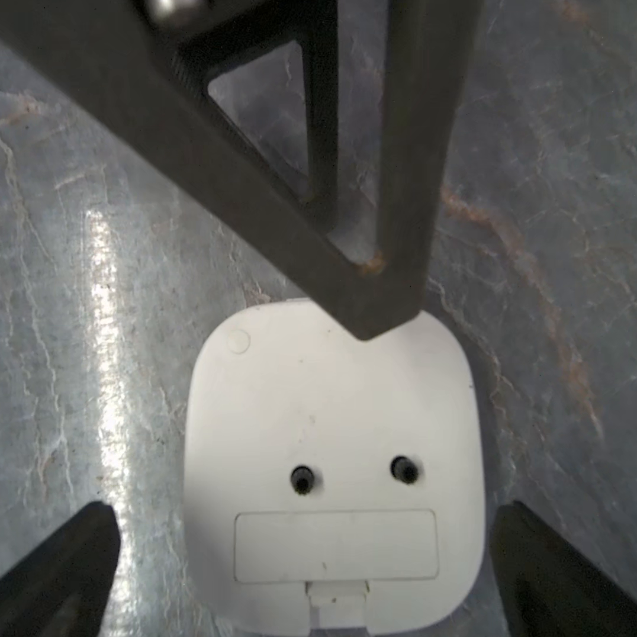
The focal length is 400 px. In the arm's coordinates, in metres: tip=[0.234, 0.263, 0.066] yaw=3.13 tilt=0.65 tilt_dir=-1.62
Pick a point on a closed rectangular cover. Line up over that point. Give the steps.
Closed rectangular cover: pixel (335, 546)
Spot straight below the gripper: (300, 504)
Gap right in the image ≈ 0.009 m
Gap up in the image ≈ -0.010 m
Image right, in the arm's axes = (cos(yaw), sin(yaw)) = (cos(3.13), sin(3.13)) = (-1.000, 0.012)
Image up, in the arm's axes = (-sin(yaw), cos(yaw)) = (-0.012, -1.000)
Move = gap right × image right + gap up × image up = 0.009 × (-1.000, 0.012) + (-0.010) × (-0.012, -1.000) = (-0.009, 0.010) m
New position = tip + move = (0.234, 0.263) + (-0.009, 0.010) = (0.225, 0.273) m
Distance to move = √((-0.009)² + 0.010²) = 0.013 m
Lined up before the move (within 0.02 m)? 0.013 < 0.02, so yes
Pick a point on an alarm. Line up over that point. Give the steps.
Alarm: pixel (335, 447)
Spot straight below the gripper: (300, 504)
Gap right in the image ≈ 0.010 m
Gap up in the image ≈ 0.014 m
Image right, in the arm's axes = (cos(yaw), sin(yaw)) = (cos(3.13), sin(3.13)) = (-1.000, 0.012)
Image up, in the arm's axes = (-sin(yaw), cos(yaw)) = (-0.012, -1.000)
Move = gap right × image right + gap up × image up = 0.010 × (-1.000, 0.012) + 0.014 × (-0.012, -1.000) = (-0.010, -0.014) m
New position = tip + move = (0.234, 0.263) + (-0.010, -0.014) = (0.224, 0.249) m
Distance to move = √((-0.010)² + (-0.014)²) = 0.017 m
Lined up before the move (within 0.02 m)? 0.017 < 0.02, so yes
